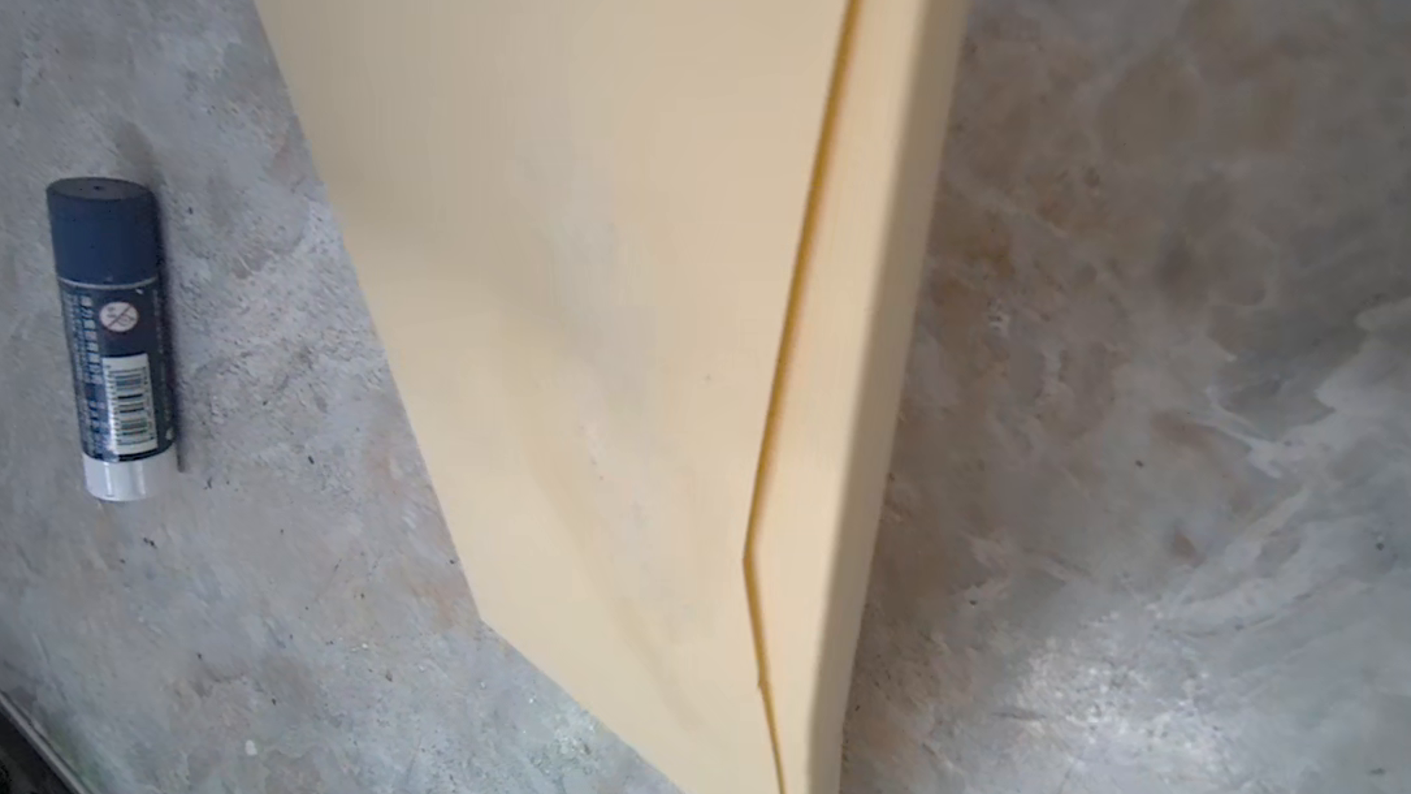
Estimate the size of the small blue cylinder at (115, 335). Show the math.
True size ≈ 10.0 cm
Opposite edges: (99, 177), (133, 498)
Size in pixels = √((133 - 99)² + (498 - 177)²) = 323 px
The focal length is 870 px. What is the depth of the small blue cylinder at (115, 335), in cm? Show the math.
Depth = focal length × true size / size in pixels = 870 × 10.0 / 323 = 26.9 cm
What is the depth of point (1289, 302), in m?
0.12
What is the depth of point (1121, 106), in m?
0.13
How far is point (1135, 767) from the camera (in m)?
0.15
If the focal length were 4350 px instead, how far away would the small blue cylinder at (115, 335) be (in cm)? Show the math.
Depth = focal length × true size / size in pixels = 4350 × 10.0 / 323 = 134.7 cm
